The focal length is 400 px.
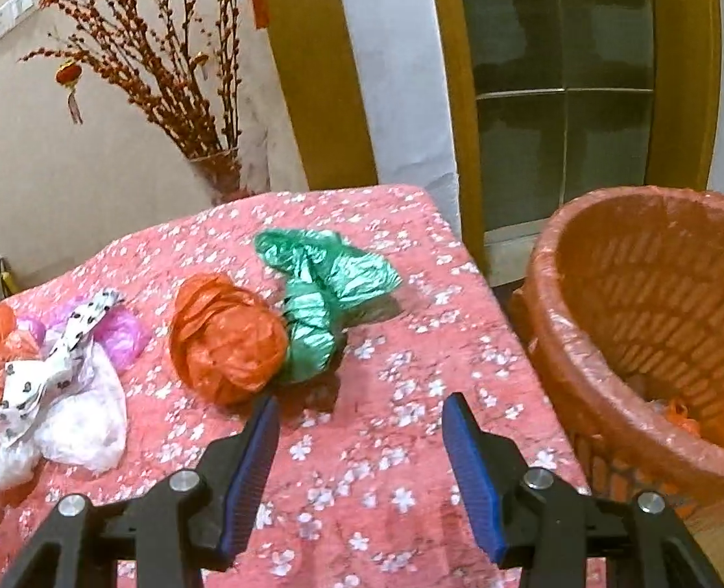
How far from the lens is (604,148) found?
1259 millimetres

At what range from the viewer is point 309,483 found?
16.6 centimetres

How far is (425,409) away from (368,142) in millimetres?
797

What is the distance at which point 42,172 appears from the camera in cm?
76.8

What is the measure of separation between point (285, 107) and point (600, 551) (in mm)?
910

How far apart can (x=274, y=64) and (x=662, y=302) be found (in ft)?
2.69

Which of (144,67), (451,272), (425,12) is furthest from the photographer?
(425,12)

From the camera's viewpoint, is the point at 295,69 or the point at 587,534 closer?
the point at 587,534

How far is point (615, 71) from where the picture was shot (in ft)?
3.49

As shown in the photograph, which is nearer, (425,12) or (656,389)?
(656,389)

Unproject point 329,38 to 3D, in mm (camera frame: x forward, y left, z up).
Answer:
(713, 68, 537)

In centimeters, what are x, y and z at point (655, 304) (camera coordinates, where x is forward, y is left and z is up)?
(33.4, -30.6, -0.8)

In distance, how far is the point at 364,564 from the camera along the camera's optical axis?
0.13 metres

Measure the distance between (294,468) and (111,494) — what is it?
111 mm

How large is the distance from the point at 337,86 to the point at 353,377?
758 millimetres

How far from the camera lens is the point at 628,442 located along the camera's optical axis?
0.14 m

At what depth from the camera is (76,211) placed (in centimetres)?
86.0

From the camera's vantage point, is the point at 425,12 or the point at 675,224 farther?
the point at 425,12

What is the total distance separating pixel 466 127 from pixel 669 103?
97.3 centimetres

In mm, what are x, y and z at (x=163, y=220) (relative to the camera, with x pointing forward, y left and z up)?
(928, 510, 193)

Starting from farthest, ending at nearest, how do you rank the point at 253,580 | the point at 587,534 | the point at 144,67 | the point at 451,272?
the point at 144,67 > the point at 451,272 > the point at 253,580 > the point at 587,534

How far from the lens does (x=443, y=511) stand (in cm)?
14.4

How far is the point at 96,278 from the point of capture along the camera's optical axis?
358mm
